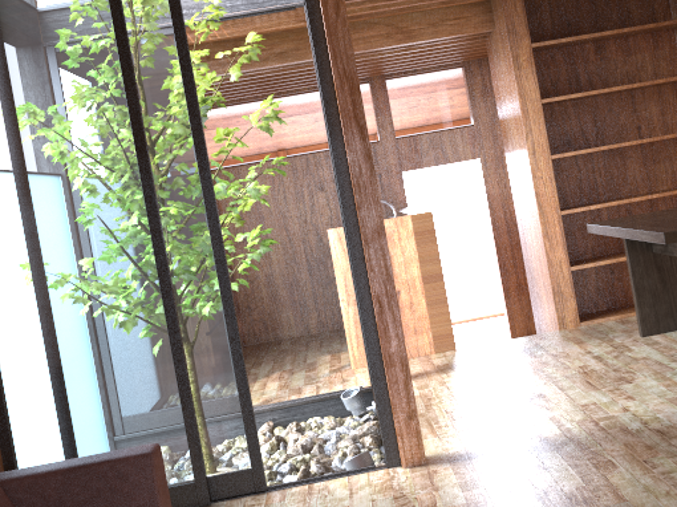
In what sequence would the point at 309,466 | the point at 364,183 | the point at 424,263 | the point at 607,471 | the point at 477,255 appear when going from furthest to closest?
the point at 477,255
the point at 424,263
the point at 309,466
the point at 364,183
the point at 607,471

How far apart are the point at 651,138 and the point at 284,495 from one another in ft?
13.4

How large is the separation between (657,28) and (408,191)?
16.1 feet

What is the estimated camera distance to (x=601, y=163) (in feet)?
26.6

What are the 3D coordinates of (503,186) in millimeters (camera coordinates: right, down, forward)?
(1450, -588, 10240)

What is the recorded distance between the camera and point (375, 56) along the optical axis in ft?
28.3

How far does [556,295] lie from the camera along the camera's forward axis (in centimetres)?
777

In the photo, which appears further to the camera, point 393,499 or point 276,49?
point 276,49

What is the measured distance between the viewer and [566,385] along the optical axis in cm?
592

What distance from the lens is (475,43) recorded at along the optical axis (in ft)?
29.2

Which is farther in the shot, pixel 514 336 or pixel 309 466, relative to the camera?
pixel 514 336

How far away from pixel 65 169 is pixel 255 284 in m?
5.48

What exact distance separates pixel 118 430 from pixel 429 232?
3341 millimetres

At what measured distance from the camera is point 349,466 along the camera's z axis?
16.8 feet

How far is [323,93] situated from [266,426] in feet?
8.55

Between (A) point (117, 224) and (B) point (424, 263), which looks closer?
(A) point (117, 224)

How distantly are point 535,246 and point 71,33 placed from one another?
417cm

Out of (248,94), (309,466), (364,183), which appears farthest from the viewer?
(248,94)

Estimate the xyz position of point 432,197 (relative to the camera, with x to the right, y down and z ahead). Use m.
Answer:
(0.99, -0.60, 12.45)

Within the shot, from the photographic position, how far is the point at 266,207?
10247mm

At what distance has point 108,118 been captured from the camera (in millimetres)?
4835

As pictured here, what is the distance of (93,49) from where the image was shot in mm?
4821

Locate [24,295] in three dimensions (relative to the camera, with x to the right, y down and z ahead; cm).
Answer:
(-125, 16, 487)
